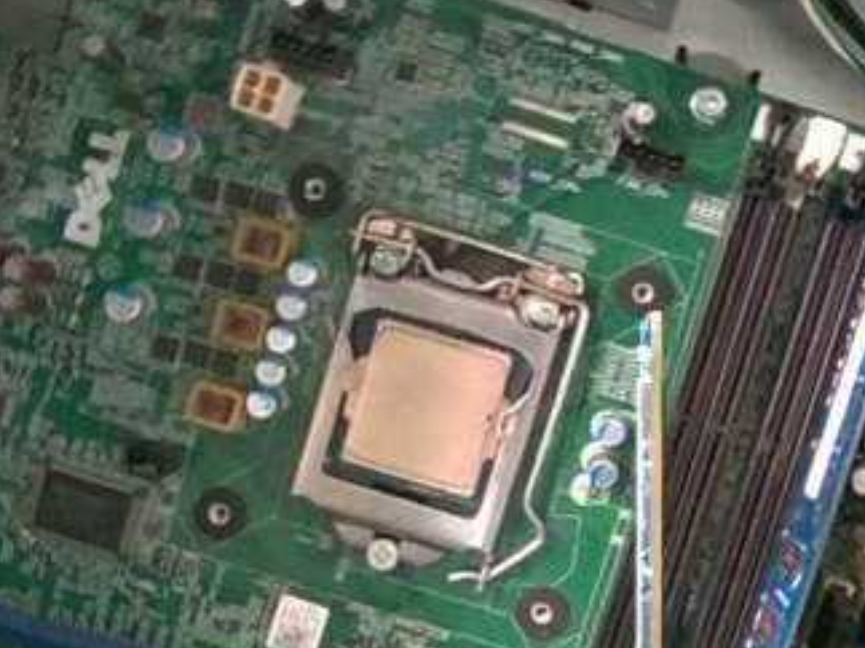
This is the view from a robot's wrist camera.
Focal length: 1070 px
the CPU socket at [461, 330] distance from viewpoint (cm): 23.0
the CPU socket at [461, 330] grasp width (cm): 5.1
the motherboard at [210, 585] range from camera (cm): 23.8
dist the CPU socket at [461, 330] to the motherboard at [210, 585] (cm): 8.1
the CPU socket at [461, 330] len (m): 0.071
